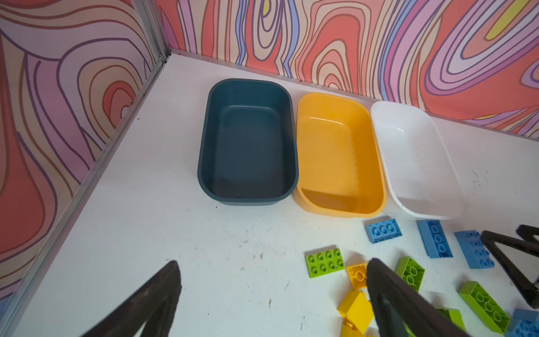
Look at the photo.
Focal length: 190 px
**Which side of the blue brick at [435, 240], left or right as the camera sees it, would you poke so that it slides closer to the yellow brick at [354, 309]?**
right

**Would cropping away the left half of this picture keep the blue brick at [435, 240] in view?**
yes

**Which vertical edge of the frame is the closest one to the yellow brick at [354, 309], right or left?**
right

